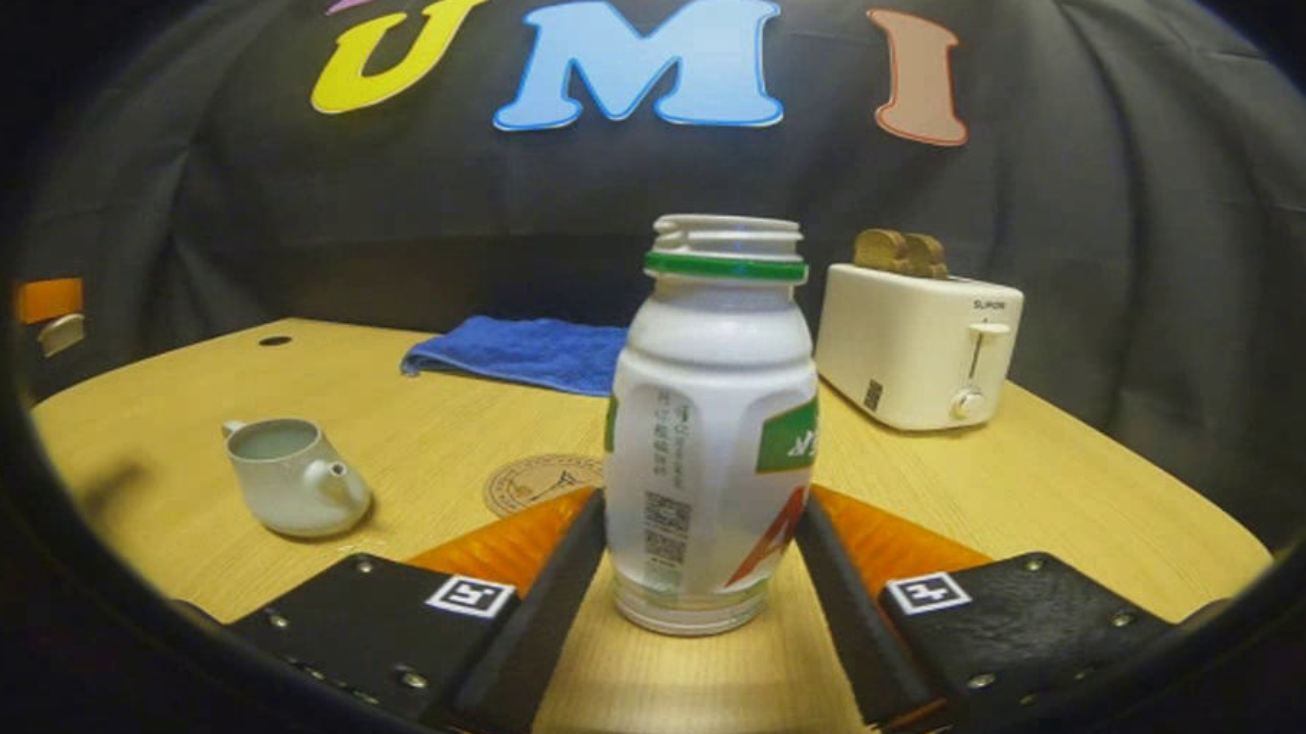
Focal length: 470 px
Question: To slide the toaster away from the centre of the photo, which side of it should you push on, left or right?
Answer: left

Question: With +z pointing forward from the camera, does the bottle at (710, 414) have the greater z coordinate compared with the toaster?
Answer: no

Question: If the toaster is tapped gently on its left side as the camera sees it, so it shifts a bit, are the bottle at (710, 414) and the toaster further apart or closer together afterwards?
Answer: further apart

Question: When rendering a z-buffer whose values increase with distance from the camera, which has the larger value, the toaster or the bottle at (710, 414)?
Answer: the toaster

